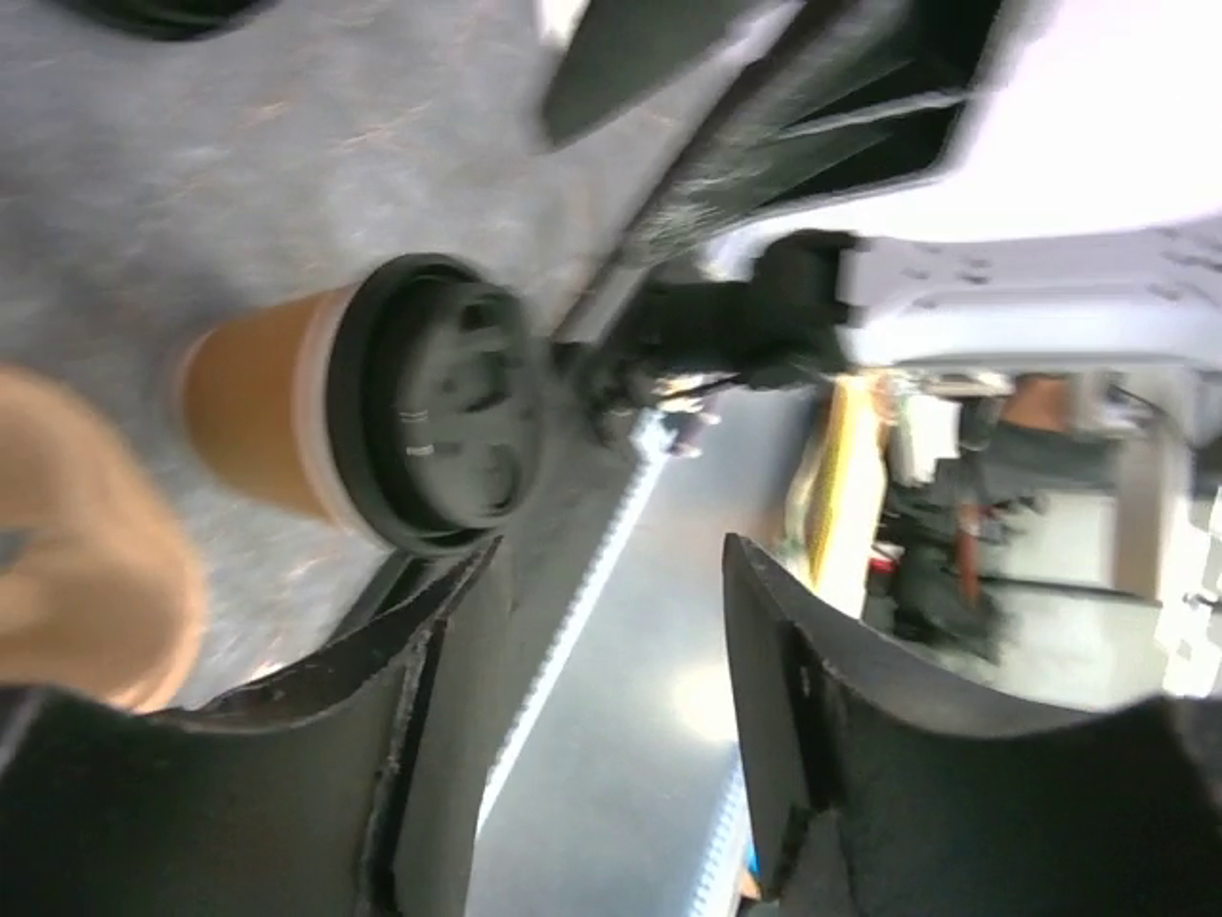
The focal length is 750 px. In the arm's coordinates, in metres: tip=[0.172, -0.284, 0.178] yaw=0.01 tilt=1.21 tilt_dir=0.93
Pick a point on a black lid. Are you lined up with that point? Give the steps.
Black lid: pixel (434, 386)
Going straight down, the gripper lands at: (334, 527)
Gap right in the picture ≈ 0.016 m
Gap up in the picture ≈ 0.036 m
Picture right, in the arm's axes = (cos(yaw), sin(yaw)) = (cos(0.01), sin(0.01)) = (1.000, 0.010)
Picture up, in the arm's axes = (-sin(yaw), cos(yaw)) = (-0.010, 1.000)
Move = gap right × picture right + gap up × picture up = 0.016 × (1.000, 0.010) + 0.036 × (-0.010, 1.000) = (0.016, 0.036) m
Target = tip + move = (0.172, -0.284) + (0.016, 0.036) = (0.188, -0.248) m
Length of the move = √(0.016² + 0.036²) = 0.039 m
Lined up (within 0.02 m)? 0.039 ≥ 0.02, so no
